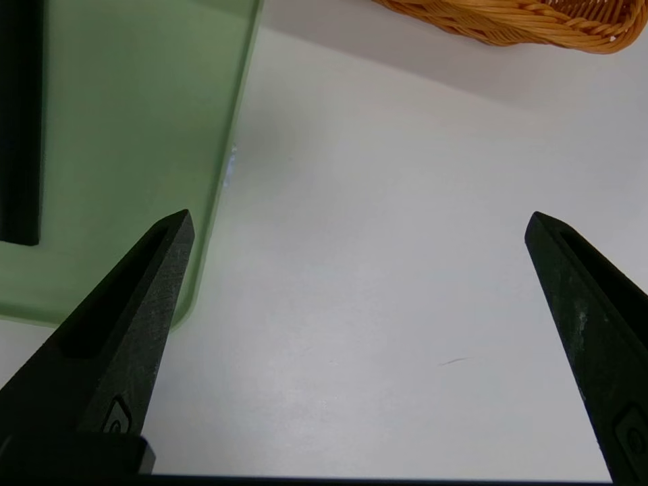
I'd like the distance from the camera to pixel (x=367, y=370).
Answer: 32.2 centimetres.
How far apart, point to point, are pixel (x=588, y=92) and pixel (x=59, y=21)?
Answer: 39.9 centimetres.
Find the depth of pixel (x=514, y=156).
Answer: 34.9 centimetres.
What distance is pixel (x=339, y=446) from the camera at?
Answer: 31.7 centimetres.
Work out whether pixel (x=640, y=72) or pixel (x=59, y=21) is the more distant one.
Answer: Pixel (x=640, y=72).
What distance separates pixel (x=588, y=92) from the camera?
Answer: 36.5 centimetres.
